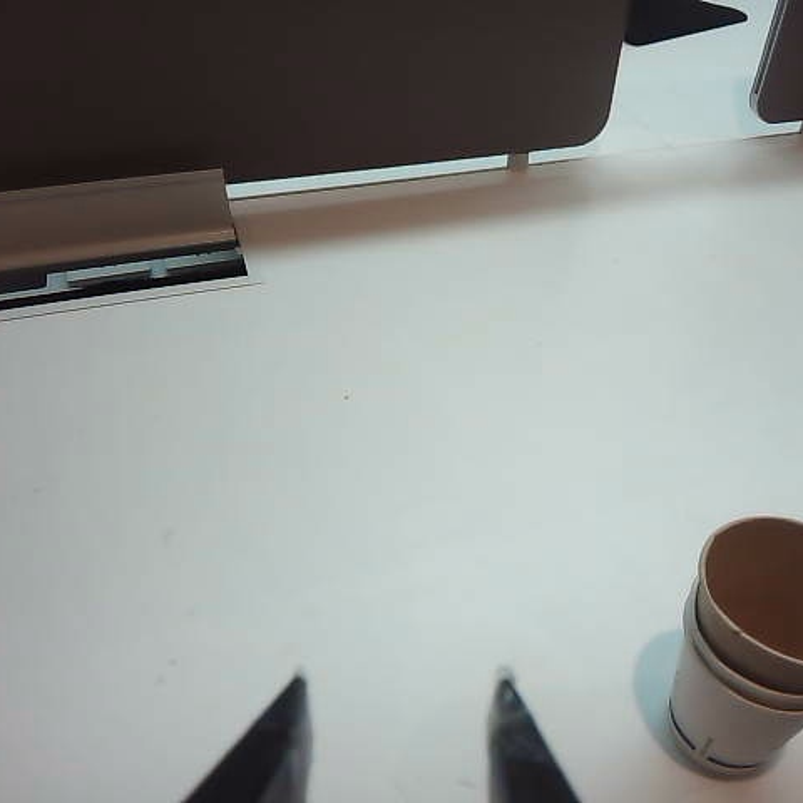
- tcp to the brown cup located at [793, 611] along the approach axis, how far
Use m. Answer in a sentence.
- In the gripper's forward direction, the gap from the tips to the brown cup located at [793, 611] measures 0.205 m.
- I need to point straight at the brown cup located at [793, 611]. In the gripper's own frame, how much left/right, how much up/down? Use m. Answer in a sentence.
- Aligning the claw with the brown cup located at [793, 611] in the gripper's own frame takes 0.157 m right and 0.181 m down.
